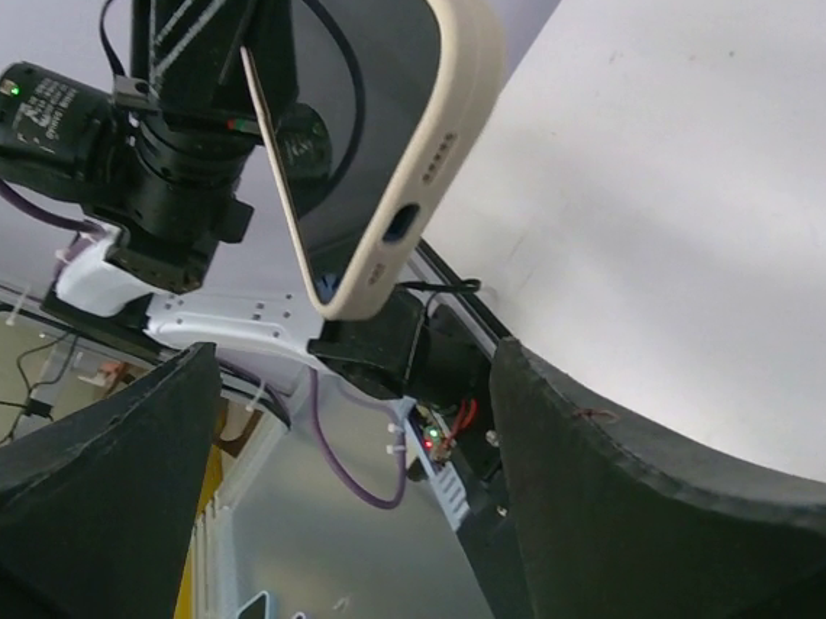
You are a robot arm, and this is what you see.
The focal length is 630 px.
gripper to the cream phone case near 468,83: go left or go right?
Answer:
right
